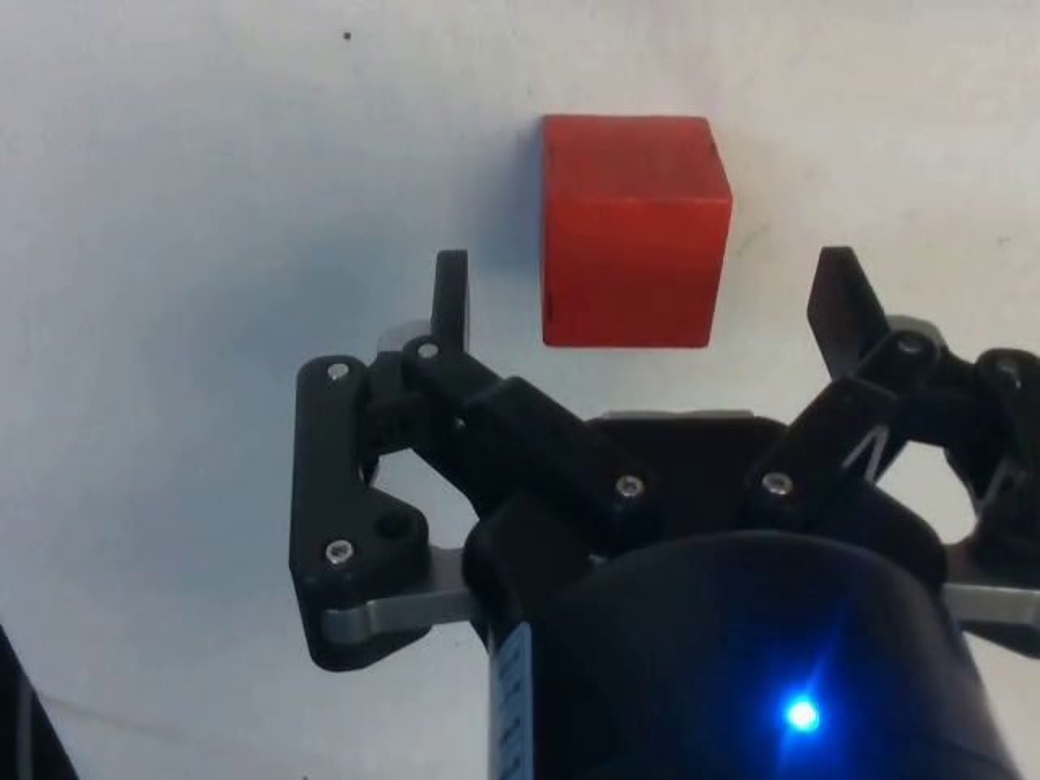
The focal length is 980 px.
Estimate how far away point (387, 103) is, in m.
0.295
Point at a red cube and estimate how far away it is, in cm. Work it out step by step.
Pixel: (637, 187)
Edge pixels: (637, 117), (637, 345)
Apparent size = 345 - 117 = 228 px
Real size ≈ 6.7 cm
Depth = focal length * real size / apparent size = 980 * 6.7 / 228 = 28.8 cm
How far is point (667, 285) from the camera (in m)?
0.279
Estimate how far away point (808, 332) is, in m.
0.351
